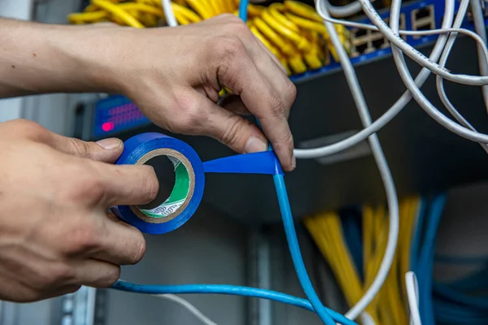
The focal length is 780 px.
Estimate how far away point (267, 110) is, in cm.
55.8
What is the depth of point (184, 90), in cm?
55.7
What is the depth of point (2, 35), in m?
0.620
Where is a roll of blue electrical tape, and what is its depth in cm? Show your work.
Pixel: (180, 188)
Edges: (164, 135), (164, 232)
Apparent span = 232 - 135 = 97 px
Physical span ~ 6.4 cm
Depth = focal length * physical span / apparent span = 780 * 6.4 / 97 = 51.5 cm
